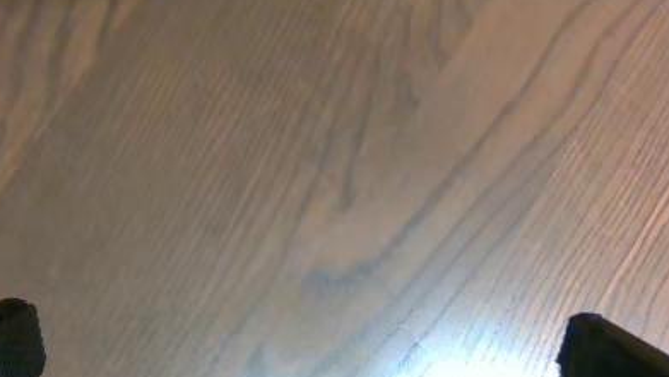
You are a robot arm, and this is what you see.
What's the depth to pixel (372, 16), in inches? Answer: 13.6 inches from the camera.
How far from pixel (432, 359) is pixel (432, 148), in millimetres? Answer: roughly 132 millimetres
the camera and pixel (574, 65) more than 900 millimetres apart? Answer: no
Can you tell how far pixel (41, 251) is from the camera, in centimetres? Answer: Roughly 32.3 centimetres.
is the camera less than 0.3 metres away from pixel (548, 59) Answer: no
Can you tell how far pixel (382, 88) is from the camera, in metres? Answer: I'd say 0.349 metres.
